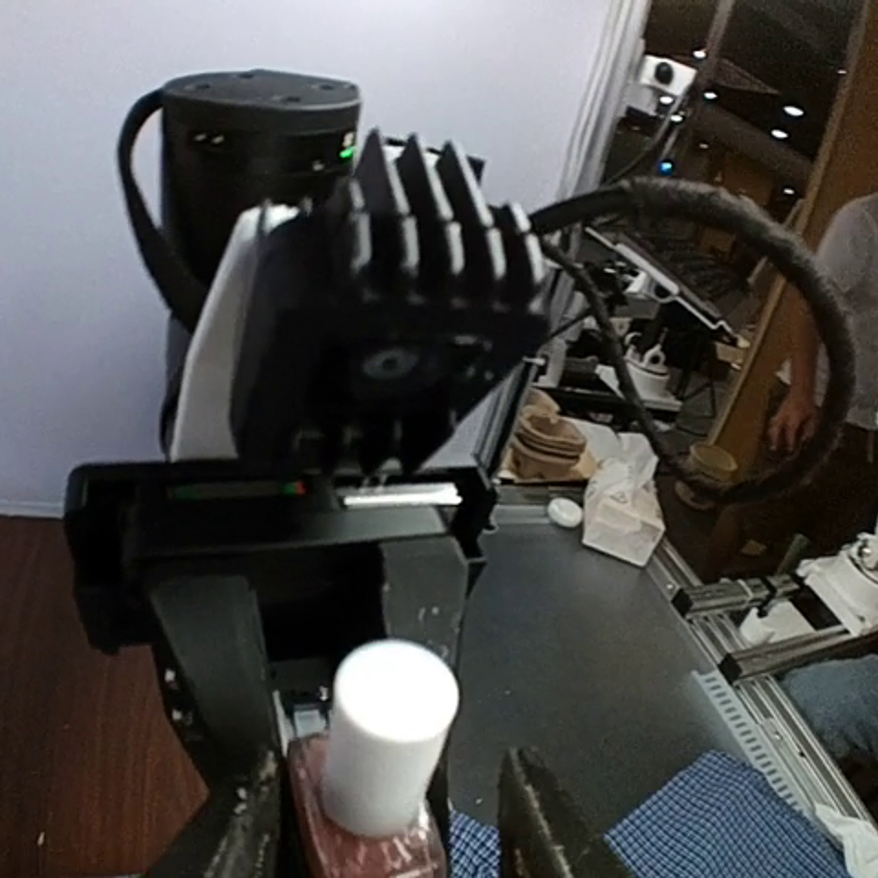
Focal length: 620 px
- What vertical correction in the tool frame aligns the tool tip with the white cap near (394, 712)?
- 1.1 in up in the tool frame.
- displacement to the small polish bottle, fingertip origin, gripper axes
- Head 0.2 in to the left, 0.7 in up and 0.5 in back.
